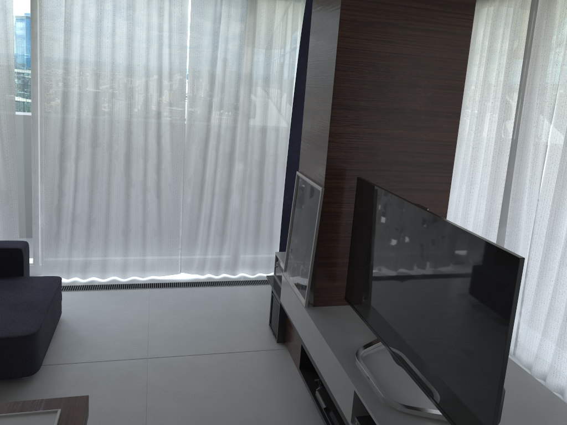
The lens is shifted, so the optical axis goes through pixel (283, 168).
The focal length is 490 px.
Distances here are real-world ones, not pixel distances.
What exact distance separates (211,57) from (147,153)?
951mm

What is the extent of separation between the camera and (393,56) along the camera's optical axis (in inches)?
104

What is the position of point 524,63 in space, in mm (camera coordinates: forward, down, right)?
(3306, -714, 1630)

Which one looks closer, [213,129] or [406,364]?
[406,364]

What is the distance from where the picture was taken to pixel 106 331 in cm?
333

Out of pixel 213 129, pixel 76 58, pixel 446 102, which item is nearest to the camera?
pixel 446 102

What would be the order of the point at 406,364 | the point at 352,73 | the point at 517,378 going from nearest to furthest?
the point at 406,364
the point at 517,378
the point at 352,73

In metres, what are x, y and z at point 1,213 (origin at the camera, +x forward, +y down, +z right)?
(3.93, 0.36, -2.26)

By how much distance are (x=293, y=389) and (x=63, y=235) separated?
232 centimetres

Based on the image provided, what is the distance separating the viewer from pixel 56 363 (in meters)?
2.93

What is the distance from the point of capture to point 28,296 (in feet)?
10.1

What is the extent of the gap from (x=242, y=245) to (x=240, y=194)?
49 centimetres

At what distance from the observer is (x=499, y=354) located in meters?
1.53

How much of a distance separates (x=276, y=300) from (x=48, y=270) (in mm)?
1996

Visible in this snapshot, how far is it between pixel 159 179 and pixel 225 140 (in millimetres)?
645

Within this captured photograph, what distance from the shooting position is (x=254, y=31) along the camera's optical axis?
4.08 m

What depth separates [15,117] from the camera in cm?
391

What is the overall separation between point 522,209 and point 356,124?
4.89ft

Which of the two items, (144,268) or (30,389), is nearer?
(30,389)

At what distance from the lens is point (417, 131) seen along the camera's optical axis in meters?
2.77

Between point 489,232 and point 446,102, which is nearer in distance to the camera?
point 446,102

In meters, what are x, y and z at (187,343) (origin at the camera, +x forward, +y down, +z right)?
(3.26, 1.17, -0.64)

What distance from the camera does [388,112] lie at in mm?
2704
